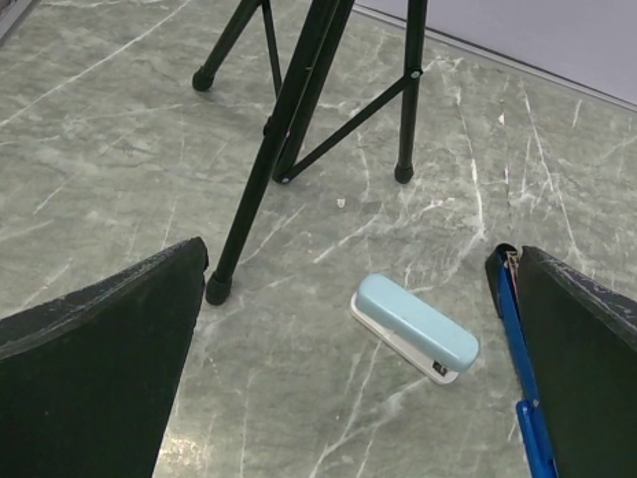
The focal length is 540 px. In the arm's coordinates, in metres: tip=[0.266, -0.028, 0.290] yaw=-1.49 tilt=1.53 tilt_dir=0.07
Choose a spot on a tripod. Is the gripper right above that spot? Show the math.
Tripod: at (293, 103)
Where the gripper would land: (228, 450)
Error right in the image ≈ -0.013 m, after correcting for the viewing angle (in raw pixels, the point is right of the landing spot)
Error up in the image ≈ 0.157 m
Image right, in the arm's axes = (cos(yaw), sin(yaw)) = (cos(-1.49), sin(-1.49)) = (0.081, -0.997)
Image up, in the arm's axes = (-sin(yaw), cos(yaw)) = (0.997, 0.081)
Move = error right * image right + error up * image up = -0.013 * (0.081, -0.997) + 0.157 * (0.997, 0.081) = (0.155, 0.026) m
Goal = tip + move = (0.266, -0.028) + (0.155, 0.026) = (0.421, -0.002) m
Distance to move = sqrt(0.155^2 + 0.026^2) = 0.157 m
Lined up (within 0.02 m)? 0.157 >= 0.02, so no
